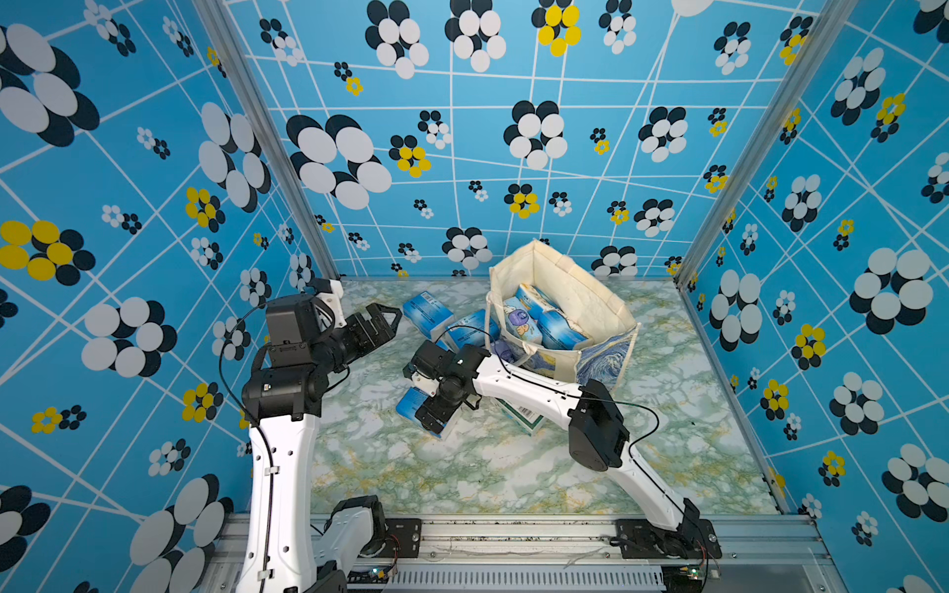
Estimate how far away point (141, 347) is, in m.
0.580
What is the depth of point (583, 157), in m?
0.957
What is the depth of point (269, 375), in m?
0.442
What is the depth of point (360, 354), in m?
0.592
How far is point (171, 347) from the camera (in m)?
0.639
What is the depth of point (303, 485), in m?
0.417
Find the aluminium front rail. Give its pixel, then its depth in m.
(453, 540), 0.764 m
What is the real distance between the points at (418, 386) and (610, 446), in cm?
41.2
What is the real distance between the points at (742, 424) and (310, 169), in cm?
131.9
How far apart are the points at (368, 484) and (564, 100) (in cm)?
99.4
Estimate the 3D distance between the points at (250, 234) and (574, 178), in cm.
82.7
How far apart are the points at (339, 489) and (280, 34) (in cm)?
97.4
